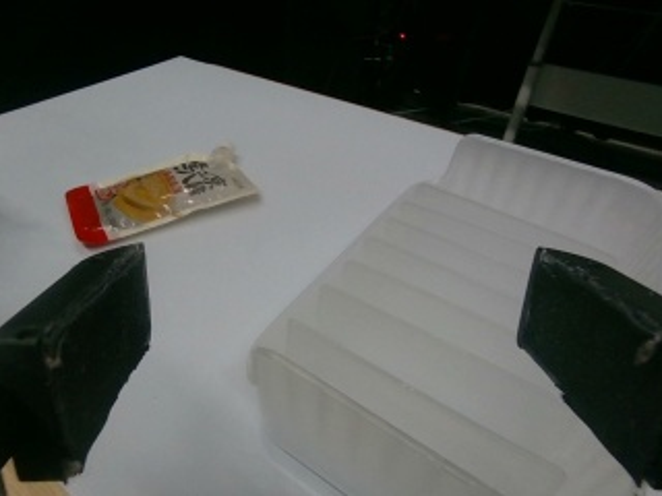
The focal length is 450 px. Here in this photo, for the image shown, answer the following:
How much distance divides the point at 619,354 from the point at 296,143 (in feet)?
1.469

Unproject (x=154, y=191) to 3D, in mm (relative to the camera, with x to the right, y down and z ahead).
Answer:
(-149, -48, 367)

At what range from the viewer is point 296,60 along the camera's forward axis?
4.920 ft

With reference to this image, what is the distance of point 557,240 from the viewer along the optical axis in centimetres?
29.0

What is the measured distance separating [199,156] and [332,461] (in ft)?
1.117

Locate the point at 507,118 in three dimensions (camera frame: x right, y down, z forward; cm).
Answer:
(80.6, -59.5, 214.4)

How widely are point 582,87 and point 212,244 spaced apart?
63.36 inches

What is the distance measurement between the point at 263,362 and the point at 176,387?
0.104 meters

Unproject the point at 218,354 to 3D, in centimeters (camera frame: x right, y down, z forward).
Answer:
(-6.9, 6.5, 27.0)

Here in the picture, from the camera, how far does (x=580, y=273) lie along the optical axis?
8.2cm

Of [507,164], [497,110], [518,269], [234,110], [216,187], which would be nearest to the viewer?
[518,269]

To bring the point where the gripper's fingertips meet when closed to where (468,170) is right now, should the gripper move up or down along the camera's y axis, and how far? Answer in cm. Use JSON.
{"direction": "up", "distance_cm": 6.2}

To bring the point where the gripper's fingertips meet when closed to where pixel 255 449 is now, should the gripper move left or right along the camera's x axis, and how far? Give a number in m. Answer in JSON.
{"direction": "left", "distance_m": 0.037}

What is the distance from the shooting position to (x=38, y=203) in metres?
0.374

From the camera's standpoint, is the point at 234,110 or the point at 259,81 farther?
the point at 259,81

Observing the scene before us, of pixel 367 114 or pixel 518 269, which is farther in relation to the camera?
pixel 367 114

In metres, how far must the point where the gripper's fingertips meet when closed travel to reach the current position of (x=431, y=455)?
0.076

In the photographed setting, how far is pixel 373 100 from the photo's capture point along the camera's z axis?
6.538 ft

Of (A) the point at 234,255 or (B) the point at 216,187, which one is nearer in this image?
(A) the point at 234,255

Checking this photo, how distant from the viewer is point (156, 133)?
1.606 ft

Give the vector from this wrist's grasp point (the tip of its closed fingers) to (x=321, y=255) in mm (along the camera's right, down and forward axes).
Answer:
(-6, -1, 240)

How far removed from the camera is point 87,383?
0.066m

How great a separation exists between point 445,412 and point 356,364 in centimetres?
4.3

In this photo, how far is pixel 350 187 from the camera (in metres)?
0.432

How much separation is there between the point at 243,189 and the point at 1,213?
0.208 metres

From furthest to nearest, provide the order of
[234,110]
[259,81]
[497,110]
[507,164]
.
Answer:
[497,110] > [259,81] > [234,110] > [507,164]

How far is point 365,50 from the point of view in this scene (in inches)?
70.45
